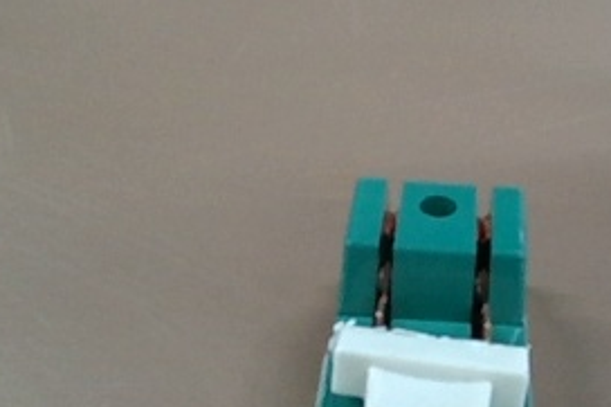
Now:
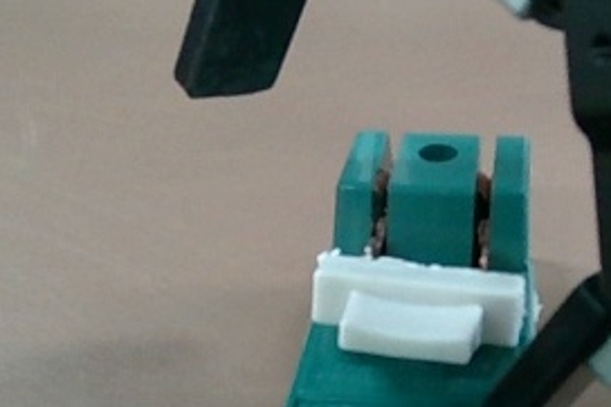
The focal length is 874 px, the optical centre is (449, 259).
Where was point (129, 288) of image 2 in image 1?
[126, 313]
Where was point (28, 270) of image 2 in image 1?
[21, 291]
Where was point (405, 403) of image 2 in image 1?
out of view
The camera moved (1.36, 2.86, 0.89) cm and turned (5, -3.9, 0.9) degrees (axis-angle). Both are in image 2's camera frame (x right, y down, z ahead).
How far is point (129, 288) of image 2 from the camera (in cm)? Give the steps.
In image 1: (126, 313)
Lens distortion: small
Corrected for the turn = (126, 313) rotated by (-5, 3.9, -0.9) degrees = (191, 393)
Disparity in y = 393 - 288 = 105 px
Pixels from centre = 393 - 259 = 134 px
Depth = (focal length * move down - pixels from centre * move ahead) / disparity = (874 * 2.86 - 134 * 0.89) / 105 = (2499.64 - 119.26) / 105 = 2380.38 / 105 = 22.7 cm
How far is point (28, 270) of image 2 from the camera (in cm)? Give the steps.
In image 1: (21, 291)
Lens distortion: small
Corrected for the turn = (21, 291) rotated by (-5, 3.9, -0.9) degrees = (91, 372)
Disparity in y = 372 - 270 = 102 px
Pixels from centre = 372 - 259 = 113 px
Depth = (focal length * move down - pixels from centre * move ahead) / disparity = (874 * 2.86 - 113 * 0.89) / 102 = (2499.64 - 100.57) / 102 = 2399.07 / 102 = 23.5 cm
